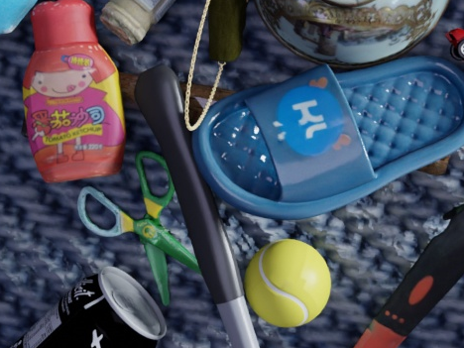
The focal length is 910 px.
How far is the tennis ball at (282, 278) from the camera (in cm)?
68.6
